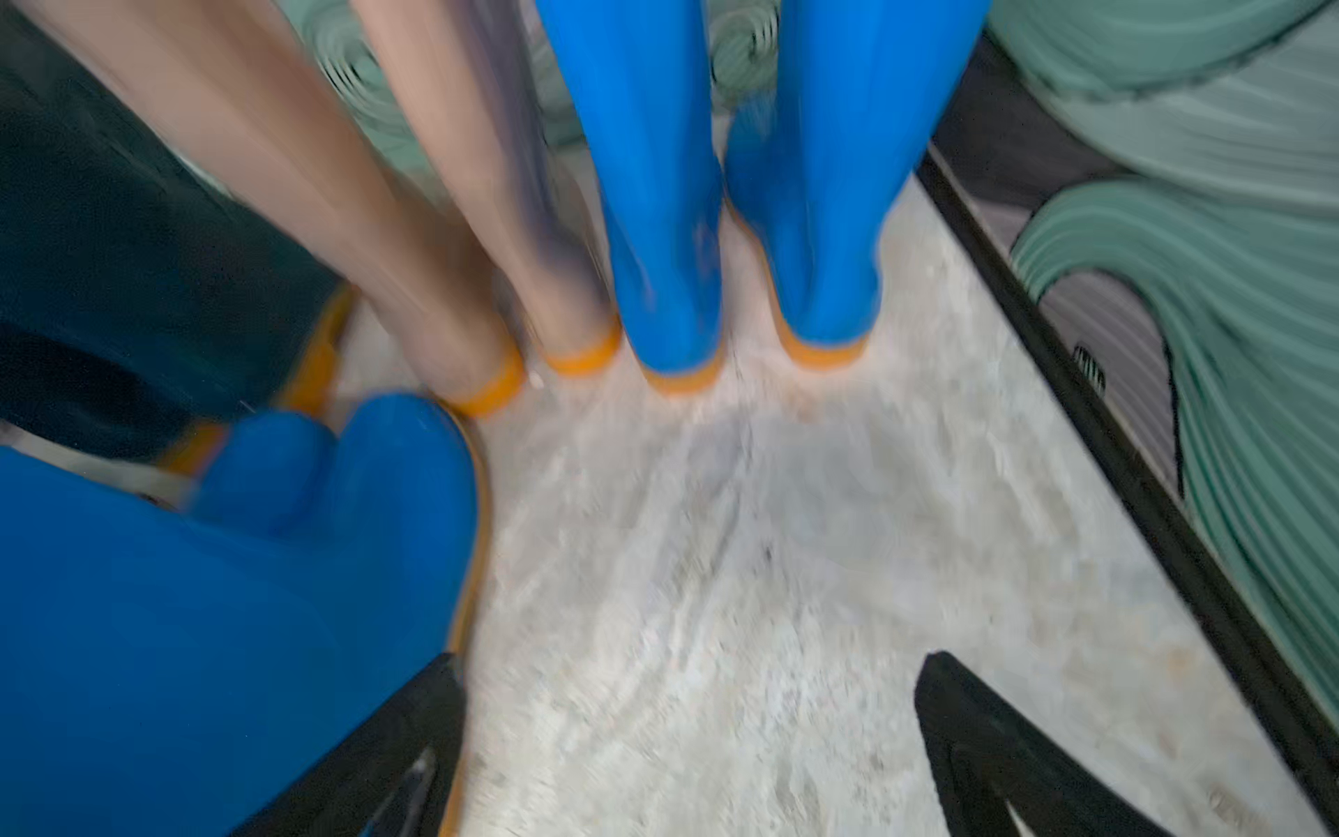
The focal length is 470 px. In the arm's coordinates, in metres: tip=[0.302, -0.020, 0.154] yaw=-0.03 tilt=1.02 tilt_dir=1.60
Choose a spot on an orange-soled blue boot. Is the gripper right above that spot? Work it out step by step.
Orange-soled blue boot: pixel (825, 149)
Going straight down, the gripper lands at: (712, 707)
Offset right in the picture ≈ 0.058 m
Offset up in the picture ≈ 0.182 m
Picture right, in the arm's axes = (cos(yaw), sin(yaw)) = (cos(-0.03), sin(-0.03)) = (1.000, -0.030)
Picture up, in the arm's axes = (-sin(yaw), cos(yaw)) = (0.030, 1.000)
Move = offset right × picture right + offset up × picture up = 0.058 × (1.000, -0.030) + 0.182 × (0.030, 1.000) = (0.063, 0.180) m
New position = tip + move = (0.302, -0.020) + (0.063, 0.180) = (0.365, 0.160) m
Length of the move = √(0.063² + 0.180²) = 0.191 m
Lined up (within 0.02 m)? 0.191 ≥ 0.02, so no
